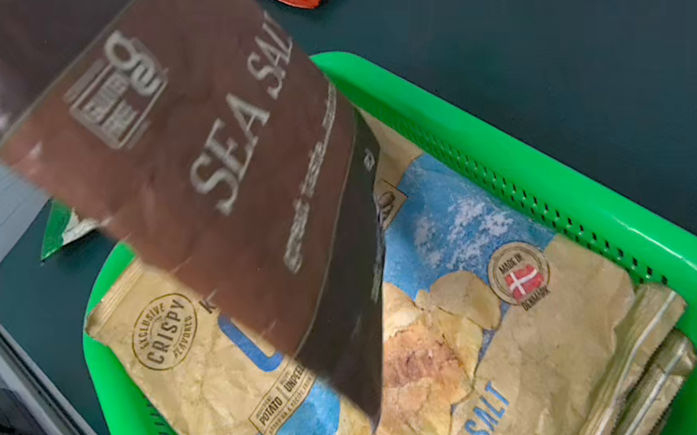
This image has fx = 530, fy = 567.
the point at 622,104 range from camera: 381 mm
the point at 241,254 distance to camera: 169 mm
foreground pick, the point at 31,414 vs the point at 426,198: the point at 426,198
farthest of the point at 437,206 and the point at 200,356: the point at 200,356
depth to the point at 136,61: 156 mm
